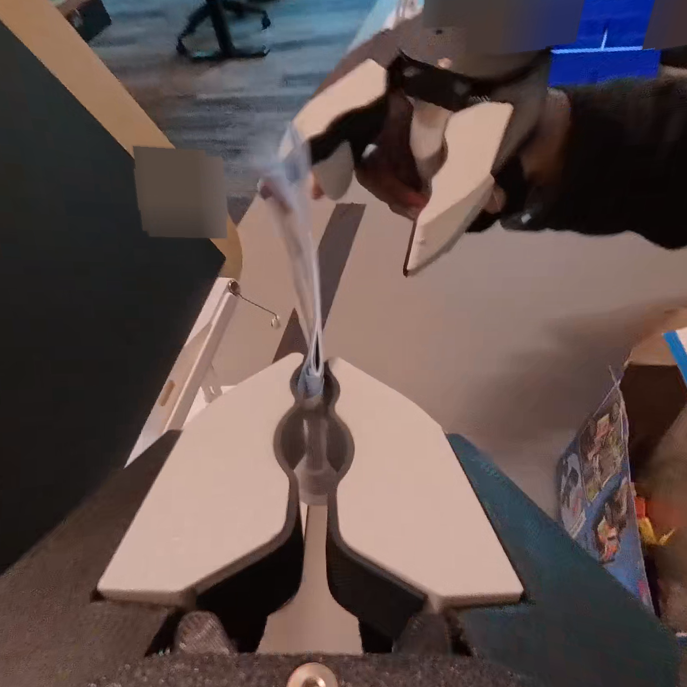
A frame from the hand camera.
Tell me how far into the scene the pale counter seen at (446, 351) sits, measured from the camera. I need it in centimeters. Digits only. 48.5
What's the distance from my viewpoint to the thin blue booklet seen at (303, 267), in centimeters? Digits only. 13.7
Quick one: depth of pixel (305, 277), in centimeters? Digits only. 13.8
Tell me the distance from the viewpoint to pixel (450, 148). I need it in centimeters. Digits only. 22.0
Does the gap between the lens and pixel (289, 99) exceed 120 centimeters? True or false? true
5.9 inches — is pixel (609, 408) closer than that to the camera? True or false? false
